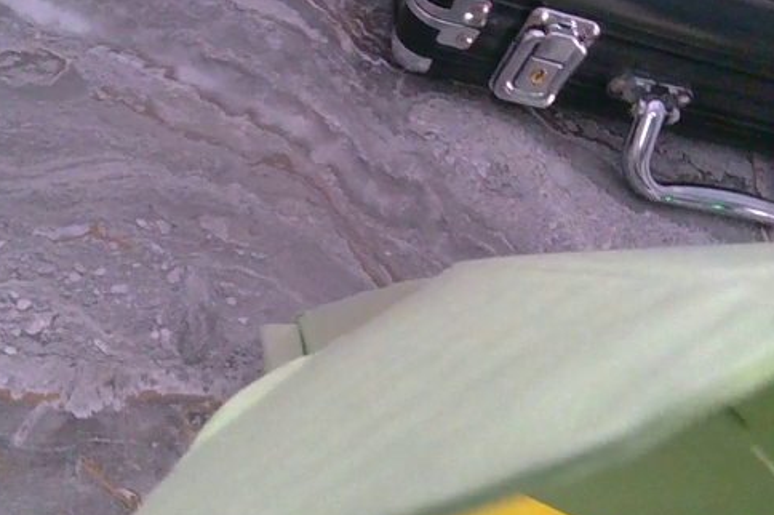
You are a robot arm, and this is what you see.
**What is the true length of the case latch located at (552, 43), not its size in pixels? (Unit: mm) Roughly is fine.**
38 millimeters

